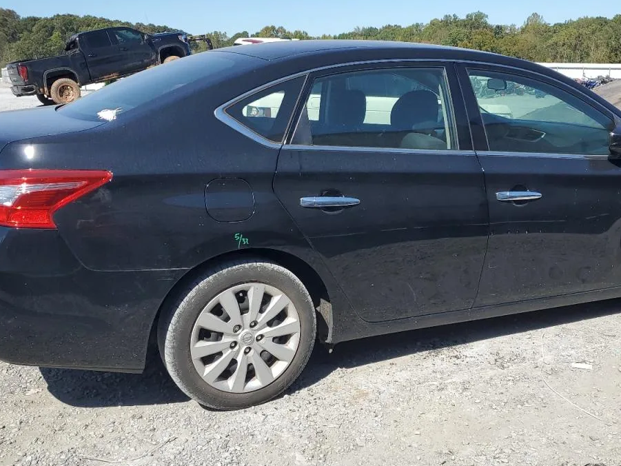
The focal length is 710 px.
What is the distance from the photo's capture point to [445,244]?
3605 mm

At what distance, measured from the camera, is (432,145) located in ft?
11.9

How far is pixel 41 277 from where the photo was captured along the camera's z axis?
2.95 m

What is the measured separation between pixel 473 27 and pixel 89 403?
5666cm

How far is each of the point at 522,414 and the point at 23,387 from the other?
2477mm

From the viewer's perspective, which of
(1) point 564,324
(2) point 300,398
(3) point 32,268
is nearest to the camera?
(3) point 32,268

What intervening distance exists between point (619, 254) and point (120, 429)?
2903 mm

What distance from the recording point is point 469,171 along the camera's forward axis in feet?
11.9

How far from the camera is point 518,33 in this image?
5831 centimetres

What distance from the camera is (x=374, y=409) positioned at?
3.42m

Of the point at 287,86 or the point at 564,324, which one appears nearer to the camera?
the point at 287,86

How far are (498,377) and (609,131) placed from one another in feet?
5.25

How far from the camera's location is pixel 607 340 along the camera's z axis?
416 cm

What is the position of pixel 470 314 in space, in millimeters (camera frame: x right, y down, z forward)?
(875, 447, 3841)

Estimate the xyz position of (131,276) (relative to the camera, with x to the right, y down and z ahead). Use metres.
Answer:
(-0.76, 0.18, 3.05)

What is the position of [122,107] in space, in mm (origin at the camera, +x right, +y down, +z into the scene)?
(-879, -586, 3374)

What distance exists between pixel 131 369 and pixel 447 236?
1.66 metres

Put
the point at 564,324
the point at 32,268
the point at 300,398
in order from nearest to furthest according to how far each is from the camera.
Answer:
1. the point at 32,268
2. the point at 300,398
3. the point at 564,324

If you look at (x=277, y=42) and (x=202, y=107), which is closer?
(x=202, y=107)

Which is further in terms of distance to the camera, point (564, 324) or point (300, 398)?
point (564, 324)

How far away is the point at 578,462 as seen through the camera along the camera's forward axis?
2925 millimetres

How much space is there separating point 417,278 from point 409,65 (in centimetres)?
111

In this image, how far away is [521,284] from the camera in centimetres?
389
